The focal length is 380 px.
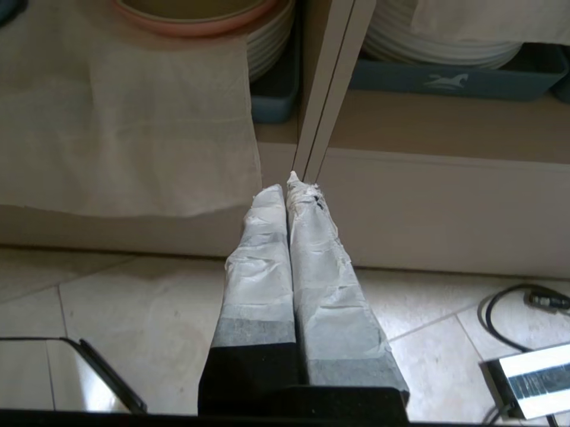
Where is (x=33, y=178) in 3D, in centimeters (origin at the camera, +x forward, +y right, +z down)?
(41.6, -28.9, -4.1)

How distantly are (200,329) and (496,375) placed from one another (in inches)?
21.60

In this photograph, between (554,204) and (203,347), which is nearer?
(554,204)

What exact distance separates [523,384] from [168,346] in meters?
0.631

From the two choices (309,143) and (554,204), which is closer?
(309,143)

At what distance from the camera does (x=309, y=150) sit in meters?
0.413

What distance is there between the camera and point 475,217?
552 mm

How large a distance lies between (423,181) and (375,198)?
0.065 metres

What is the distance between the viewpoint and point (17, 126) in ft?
1.200

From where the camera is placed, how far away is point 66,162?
15.59 inches

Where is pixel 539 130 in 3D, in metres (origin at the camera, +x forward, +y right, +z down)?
(0.453, 0.285, -0.094)

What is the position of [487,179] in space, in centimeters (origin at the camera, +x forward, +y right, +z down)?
(46.1, 23.2, -3.9)

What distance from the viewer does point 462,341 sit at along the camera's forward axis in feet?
2.481

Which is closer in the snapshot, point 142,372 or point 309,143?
point 309,143

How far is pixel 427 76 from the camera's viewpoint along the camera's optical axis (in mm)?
435

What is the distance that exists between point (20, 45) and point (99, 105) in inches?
3.88

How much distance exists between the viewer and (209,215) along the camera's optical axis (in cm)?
56.1

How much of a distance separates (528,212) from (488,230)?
0.224 ft

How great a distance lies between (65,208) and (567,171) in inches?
23.24

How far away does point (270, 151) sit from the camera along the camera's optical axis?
414 mm

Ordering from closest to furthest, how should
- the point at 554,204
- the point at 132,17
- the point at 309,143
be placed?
the point at 132,17 → the point at 309,143 → the point at 554,204

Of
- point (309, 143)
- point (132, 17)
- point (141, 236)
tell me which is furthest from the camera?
point (141, 236)

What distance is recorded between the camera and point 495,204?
1.700 ft
